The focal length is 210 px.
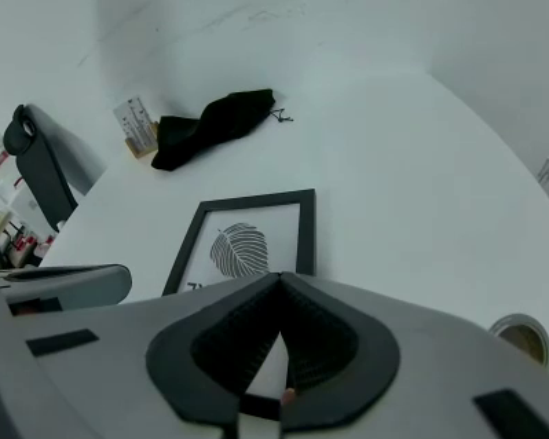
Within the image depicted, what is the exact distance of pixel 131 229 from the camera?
320 mm

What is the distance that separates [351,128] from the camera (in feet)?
0.93

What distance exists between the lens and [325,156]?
0.882 ft

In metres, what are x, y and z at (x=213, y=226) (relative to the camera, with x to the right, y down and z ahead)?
(-0.072, 0.010, 0.249)

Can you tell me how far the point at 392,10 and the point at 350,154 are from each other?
317 millimetres

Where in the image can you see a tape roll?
[523, 339]

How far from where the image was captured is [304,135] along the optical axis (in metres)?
0.31

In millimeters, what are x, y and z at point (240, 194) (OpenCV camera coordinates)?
(-47, -33, 280)

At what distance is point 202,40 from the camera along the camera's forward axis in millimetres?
328

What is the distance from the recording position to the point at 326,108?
0.34 m

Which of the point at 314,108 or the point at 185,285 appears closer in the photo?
the point at 185,285

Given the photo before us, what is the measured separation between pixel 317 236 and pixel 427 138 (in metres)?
0.20

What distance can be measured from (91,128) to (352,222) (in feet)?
2.96

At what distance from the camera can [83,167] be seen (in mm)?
778

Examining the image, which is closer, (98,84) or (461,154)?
(461,154)

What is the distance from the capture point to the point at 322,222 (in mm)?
215

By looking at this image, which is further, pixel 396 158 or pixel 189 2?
pixel 189 2

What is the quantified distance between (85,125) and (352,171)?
0.91 meters
